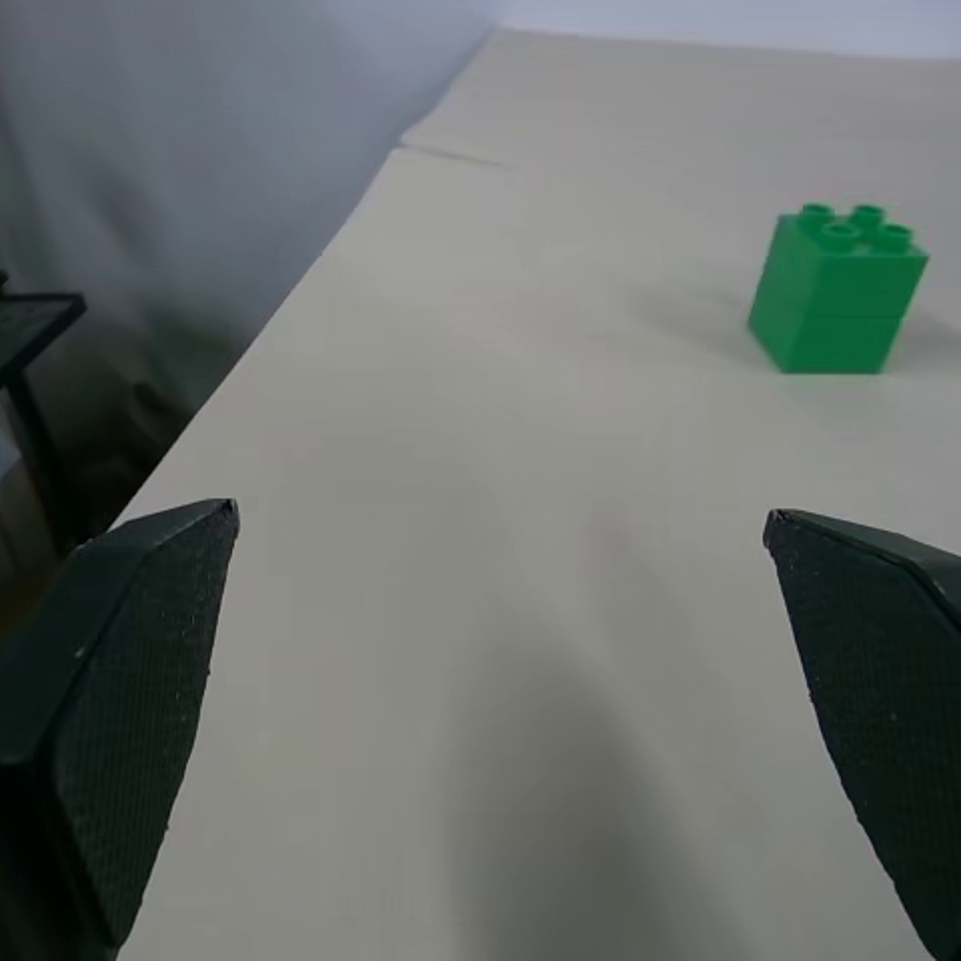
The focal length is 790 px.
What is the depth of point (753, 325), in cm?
26.3
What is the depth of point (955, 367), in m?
0.244
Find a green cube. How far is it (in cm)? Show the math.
Position in the image: (837, 295)
Opposite edges: (808, 373), (864, 204)
Size in pixels = √((864 - 808)² + (373 - 204)²) = 178 px
Physical size ≈ 5.3 cm
Depth = focal length · physical size / size in pixels = 790 · 5.3 / 178 = 23.5 cm
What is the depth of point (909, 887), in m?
0.072
